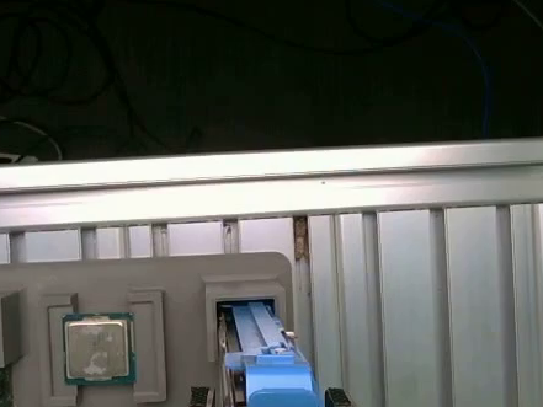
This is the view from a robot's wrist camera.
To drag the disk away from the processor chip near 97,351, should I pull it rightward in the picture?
yes
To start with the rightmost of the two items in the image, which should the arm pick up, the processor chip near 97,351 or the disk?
the disk
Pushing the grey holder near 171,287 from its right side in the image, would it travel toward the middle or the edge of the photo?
the edge
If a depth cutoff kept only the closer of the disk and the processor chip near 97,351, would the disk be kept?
yes
